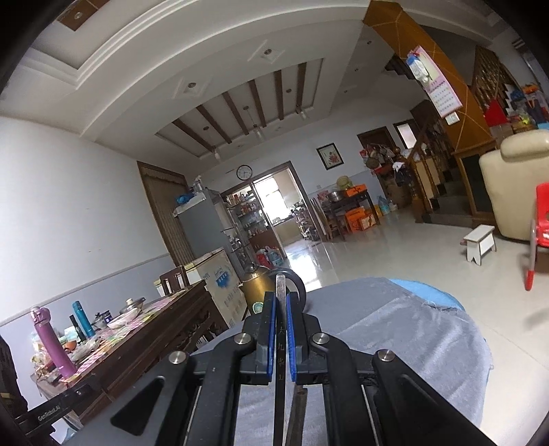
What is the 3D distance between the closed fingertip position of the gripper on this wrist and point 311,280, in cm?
260.8

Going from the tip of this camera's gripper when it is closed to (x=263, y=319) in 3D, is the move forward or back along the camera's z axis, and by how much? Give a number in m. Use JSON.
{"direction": "back", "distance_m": 0.040}

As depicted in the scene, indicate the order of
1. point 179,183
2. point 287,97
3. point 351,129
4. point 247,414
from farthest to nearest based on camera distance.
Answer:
point 351,129 → point 179,183 → point 287,97 → point 247,414

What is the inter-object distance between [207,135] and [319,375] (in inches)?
148.41

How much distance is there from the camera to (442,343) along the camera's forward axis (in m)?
0.263

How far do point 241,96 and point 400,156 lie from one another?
2471mm

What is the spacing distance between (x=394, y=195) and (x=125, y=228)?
489.4 centimetres

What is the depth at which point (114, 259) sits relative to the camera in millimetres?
1476

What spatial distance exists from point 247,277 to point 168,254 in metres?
2.189

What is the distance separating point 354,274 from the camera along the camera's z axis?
7.256 ft

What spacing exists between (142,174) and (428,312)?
3.220 meters

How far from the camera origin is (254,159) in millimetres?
4427

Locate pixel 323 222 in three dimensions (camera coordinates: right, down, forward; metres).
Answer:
(0.958, -0.420, 4.466)

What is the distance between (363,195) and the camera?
12.611 feet

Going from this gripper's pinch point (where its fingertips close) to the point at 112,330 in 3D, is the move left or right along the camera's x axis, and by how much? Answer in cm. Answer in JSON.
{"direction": "left", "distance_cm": 72.1}

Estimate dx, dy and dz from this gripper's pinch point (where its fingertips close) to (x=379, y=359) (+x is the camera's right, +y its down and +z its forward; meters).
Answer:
(0.037, 0.007, -0.066)

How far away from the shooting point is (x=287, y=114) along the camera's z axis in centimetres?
356.6

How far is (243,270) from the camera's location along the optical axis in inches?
119.08

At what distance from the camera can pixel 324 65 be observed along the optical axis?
87.03 inches

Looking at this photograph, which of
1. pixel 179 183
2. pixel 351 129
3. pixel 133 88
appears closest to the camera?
pixel 133 88

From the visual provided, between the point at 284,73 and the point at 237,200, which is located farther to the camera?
the point at 237,200

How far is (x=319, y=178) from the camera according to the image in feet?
14.594

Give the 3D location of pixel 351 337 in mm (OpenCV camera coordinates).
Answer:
(173, 226, 444)

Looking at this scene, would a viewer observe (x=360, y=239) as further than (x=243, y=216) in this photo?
No

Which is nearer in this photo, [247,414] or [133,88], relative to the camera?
[247,414]

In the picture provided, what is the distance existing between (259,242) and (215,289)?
2611 millimetres

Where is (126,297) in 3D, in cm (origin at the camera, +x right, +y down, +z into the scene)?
(-133.4, 48.6, 145.7)
